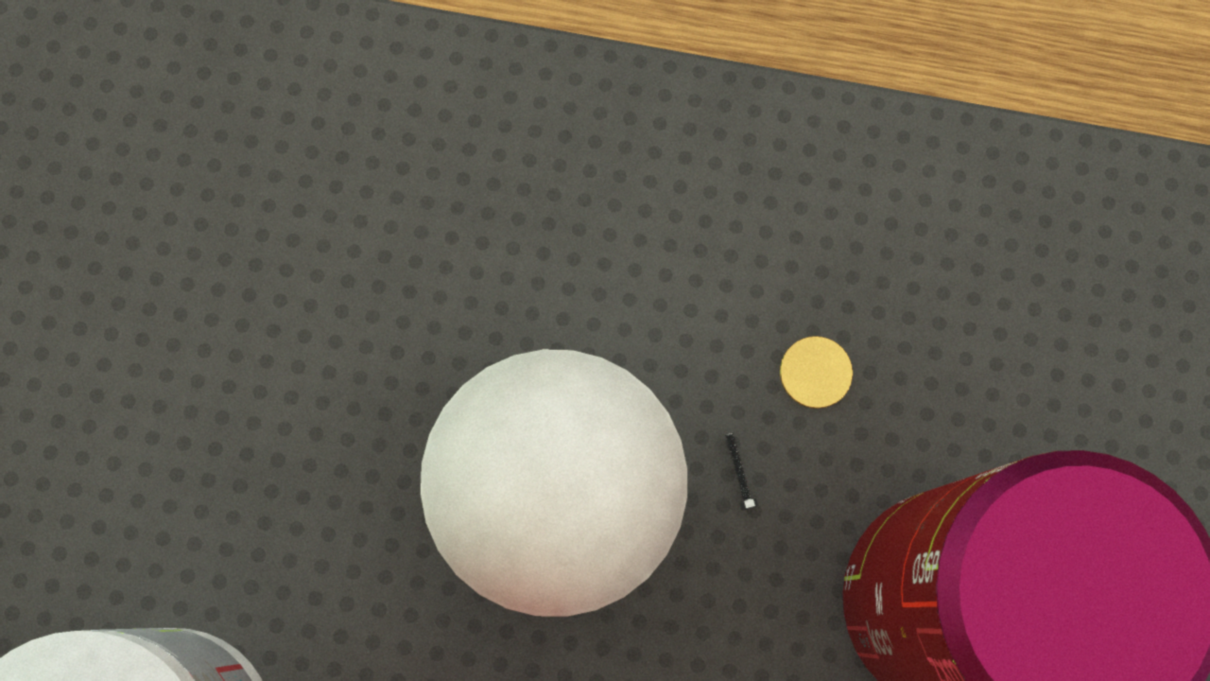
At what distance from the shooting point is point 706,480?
18.36 inches

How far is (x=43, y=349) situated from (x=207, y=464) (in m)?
0.062

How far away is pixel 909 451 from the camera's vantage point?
470 mm

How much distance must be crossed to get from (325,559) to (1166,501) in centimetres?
24.0

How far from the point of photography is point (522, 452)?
1.288 feet

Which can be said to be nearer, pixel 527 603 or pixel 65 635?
pixel 65 635

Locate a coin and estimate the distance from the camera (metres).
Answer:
(816, 372), 0.471 metres

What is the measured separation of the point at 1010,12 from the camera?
1.471m

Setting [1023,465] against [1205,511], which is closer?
[1023,465]

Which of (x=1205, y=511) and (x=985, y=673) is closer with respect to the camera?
(x=985, y=673)

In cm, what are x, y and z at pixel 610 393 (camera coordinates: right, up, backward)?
(0.1, -1.4, -40.5)

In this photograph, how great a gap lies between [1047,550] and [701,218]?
17.6cm

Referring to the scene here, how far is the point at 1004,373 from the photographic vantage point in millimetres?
476

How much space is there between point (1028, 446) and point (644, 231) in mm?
136

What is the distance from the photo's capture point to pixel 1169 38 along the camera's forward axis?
1.472 m

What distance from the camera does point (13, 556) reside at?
0.455 metres

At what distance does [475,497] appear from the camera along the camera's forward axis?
0.396 meters

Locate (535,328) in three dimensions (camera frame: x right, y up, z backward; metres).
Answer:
(-0.021, 0.004, -0.473)
